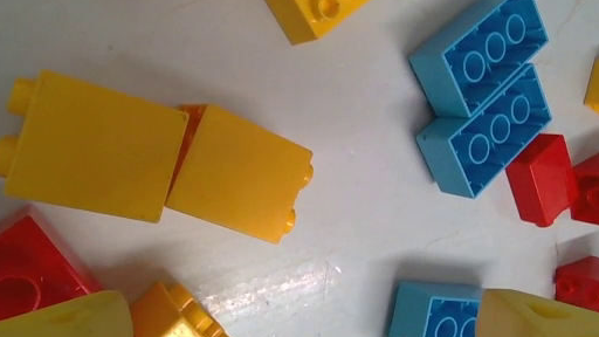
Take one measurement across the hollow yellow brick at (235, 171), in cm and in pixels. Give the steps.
Real size ≈ 3.1 cm
Edge pixels: (219, 223), (252, 123)
Size in pixels = sqrt((252 - 219)^2 + (223 - 123)^2) = 105 px
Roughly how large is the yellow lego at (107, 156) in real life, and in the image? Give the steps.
Real size ≈ 3.7 cm
Edge pixels: (21, 130), (170, 175)
Size in pixels = sqrt((170 - 21)^2 + (175 - 130)^2) = 156 px
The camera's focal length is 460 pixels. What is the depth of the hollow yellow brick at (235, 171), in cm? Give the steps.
Depth = focal length * real size / size in pixels = 460 * 3.1 / 105 = 13.6 cm
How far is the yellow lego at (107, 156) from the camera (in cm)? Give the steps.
Depth = focal length * real size / size in pixels = 460 * 3.7 / 156 = 10.9 cm
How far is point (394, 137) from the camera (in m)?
0.204
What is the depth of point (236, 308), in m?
0.173
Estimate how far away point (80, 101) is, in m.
0.114
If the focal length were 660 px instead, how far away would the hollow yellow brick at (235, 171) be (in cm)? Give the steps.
Depth = focal length * real size / size in pixels = 660 * 3.1 / 105 = 19.5 cm
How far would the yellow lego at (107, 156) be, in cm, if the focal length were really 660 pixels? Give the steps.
Depth = focal length * real size / size in pixels = 660 * 3.7 / 156 = 15.7 cm
